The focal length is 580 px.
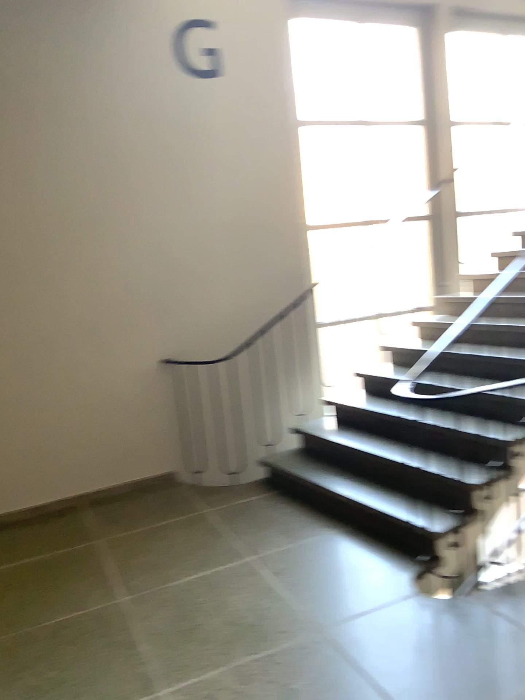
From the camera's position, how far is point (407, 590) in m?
2.67

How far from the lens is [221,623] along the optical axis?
2535mm

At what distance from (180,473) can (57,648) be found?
6.47ft

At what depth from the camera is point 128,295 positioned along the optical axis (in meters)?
4.15

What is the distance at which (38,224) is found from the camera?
3.84 metres

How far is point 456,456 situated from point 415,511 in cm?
51

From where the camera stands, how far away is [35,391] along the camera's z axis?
391 centimetres

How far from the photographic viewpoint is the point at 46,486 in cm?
402

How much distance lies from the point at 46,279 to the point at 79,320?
1.13 ft

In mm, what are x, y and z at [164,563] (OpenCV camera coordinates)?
(-531, 1149, 3105)

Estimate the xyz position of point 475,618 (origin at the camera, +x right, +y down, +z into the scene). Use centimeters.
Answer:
(87, 111, 239)

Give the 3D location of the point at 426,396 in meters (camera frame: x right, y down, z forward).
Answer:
(1.10, 0.33, 3.92)

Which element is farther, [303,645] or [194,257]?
[194,257]

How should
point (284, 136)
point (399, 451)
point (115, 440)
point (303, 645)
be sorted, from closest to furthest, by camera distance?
point (303, 645) → point (399, 451) → point (115, 440) → point (284, 136)

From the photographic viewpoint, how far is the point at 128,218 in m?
4.10

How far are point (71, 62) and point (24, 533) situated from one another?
10.1 ft

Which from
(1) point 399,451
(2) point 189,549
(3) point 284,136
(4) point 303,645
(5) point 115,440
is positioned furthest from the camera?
(3) point 284,136

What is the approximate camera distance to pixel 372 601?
259 cm

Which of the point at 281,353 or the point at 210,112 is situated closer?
the point at 210,112

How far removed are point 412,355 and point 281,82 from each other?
243 cm

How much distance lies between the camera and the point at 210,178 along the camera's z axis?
434 centimetres

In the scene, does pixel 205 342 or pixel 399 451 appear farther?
pixel 205 342

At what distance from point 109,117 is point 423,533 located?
10.8 feet
